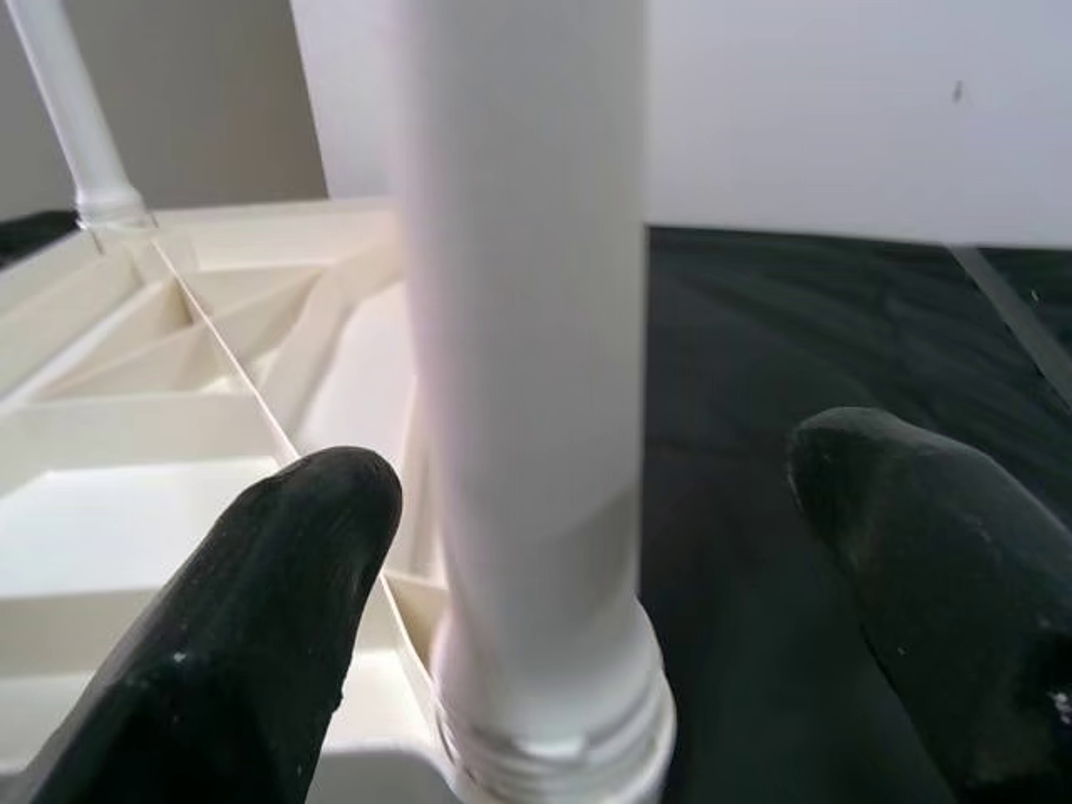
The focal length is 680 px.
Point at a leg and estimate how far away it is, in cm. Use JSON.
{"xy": [526, 367], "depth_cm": 9.0}
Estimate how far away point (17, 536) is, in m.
0.234
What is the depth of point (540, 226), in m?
0.082
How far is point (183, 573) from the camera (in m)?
0.065
